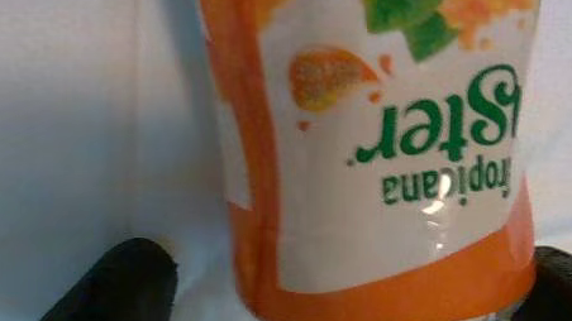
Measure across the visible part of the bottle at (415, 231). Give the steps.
Actual size: about 4.7 cm
Edge pixels: (233, 231), (532, 231)
Size in the image = 532 - 233 = 299 px
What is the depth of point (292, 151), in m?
0.067
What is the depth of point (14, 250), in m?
0.093
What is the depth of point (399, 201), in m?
0.067
